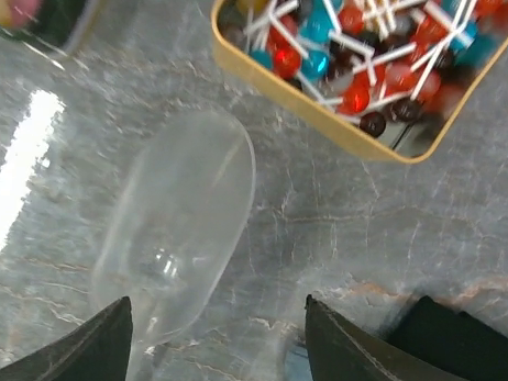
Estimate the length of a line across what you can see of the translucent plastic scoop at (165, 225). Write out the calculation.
Real size ≈ 7.0 cm
Edge pixels: (117, 205), (231, 253)
Size in pixels = √((231 - 117)² + (253 - 205)²) = 124 px
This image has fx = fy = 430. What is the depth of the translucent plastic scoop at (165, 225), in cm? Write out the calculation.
Distance from the camera = focal length · real size / size in pixels = 430 · 7.0 / 124 = 24.3 cm
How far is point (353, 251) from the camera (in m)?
0.251
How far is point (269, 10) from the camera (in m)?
0.203
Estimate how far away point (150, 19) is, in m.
0.219
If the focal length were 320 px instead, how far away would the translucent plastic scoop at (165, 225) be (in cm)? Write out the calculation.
Distance from the camera = focal length · real size / size in pixels = 320 · 7.0 / 124 = 18.1 cm
